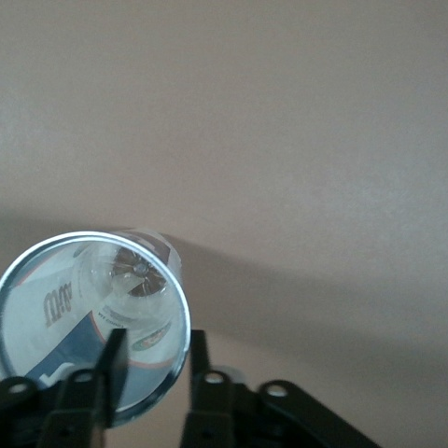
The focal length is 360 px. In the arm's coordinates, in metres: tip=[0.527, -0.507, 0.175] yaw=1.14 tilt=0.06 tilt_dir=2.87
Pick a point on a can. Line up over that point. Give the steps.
Can: pixel (80, 285)
Spot straight below the gripper: (158, 361)
Gap right in the picture ≈ -0.059 m
Gap up in the picture ≈ 0.023 m
Picture right, in the arm's axes = (cos(yaw), sin(yaw)) = (cos(1.14), sin(1.14)) = (0.418, 0.909)
Picture up, in the arm's axes = (-sin(yaw), cos(yaw)) = (-0.909, 0.418)
Move = gap right * picture right + gap up * picture up = -0.059 * (0.418, 0.909) + 0.023 * (-0.909, 0.418) = (-0.046, -0.044) m
New position = tip + move = (0.527, -0.507) + (-0.046, -0.044) = (0.481, -0.551) m
Distance to move = sqrt((-0.046)^2 + (-0.044)^2) = 0.064 m
Lined up to begin with (within 0.02 m)? 0.064 >= 0.02, so no
